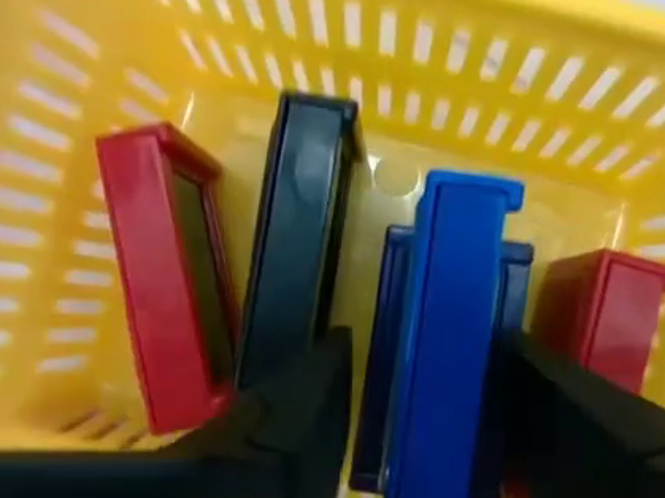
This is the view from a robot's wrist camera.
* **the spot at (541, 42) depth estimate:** 89 mm
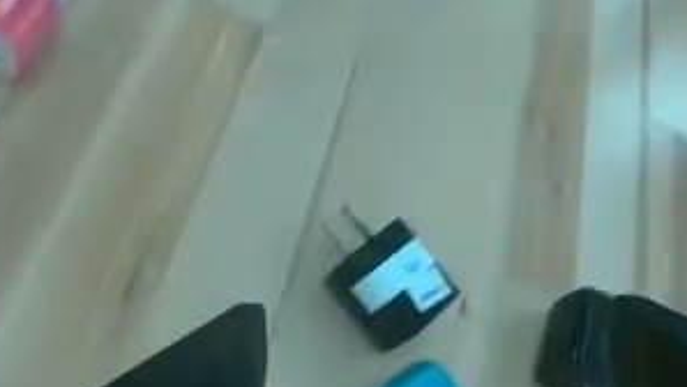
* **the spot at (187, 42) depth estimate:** 325 mm
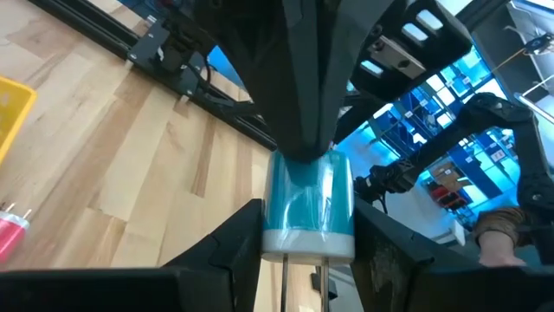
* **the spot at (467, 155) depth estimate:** 4419 mm
